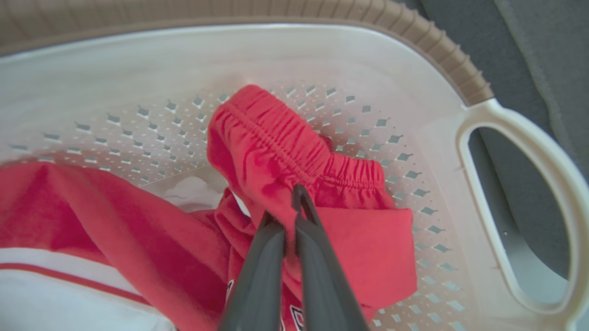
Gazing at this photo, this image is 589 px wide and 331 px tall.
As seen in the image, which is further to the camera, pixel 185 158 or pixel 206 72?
pixel 185 158

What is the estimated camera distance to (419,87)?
0.362 ft

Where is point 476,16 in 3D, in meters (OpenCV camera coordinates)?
(0.199, -0.173, 0.228)

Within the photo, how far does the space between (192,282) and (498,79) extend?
1.138ft

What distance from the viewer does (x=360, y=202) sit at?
0.436 ft

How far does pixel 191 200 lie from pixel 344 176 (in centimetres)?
12.0

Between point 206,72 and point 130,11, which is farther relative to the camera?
point 206,72

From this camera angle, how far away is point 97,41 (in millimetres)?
63

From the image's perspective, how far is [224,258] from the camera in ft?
0.462

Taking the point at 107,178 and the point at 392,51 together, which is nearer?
the point at 392,51

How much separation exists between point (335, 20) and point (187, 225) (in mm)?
136

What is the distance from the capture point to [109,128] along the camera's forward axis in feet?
0.329

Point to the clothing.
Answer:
[276,138]

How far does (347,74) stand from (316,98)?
0.026m

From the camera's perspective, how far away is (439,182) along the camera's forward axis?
130mm

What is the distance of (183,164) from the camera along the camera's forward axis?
0.169m

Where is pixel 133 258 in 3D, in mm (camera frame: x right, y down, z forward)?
(-84, 44, 115)

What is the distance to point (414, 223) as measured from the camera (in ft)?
0.504
